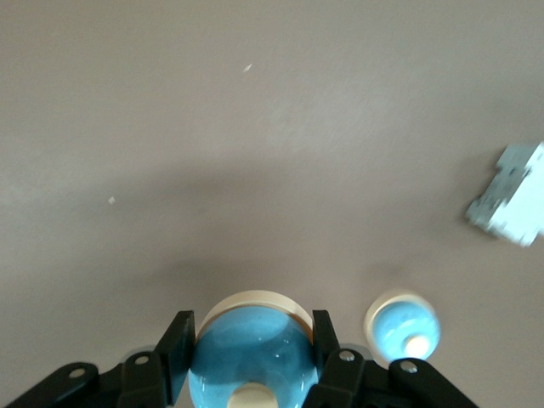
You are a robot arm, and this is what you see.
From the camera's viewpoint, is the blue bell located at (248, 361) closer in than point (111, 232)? Yes.
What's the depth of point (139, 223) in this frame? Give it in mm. Roughly 299 millimetres from the viewpoint.
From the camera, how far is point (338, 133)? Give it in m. Roughly 0.291 metres.
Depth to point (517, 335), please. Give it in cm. Its depth is about 32.6 centimetres.
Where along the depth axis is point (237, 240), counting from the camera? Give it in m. About 0.304 metres from the camera.
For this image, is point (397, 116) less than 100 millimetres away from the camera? No.
